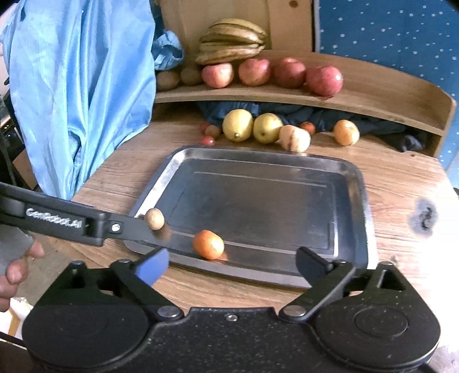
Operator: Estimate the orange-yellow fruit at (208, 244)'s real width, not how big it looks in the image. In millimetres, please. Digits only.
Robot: 34
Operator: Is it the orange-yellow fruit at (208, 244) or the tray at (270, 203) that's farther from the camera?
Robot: tray
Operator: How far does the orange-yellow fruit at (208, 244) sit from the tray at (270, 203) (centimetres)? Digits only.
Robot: 10.2
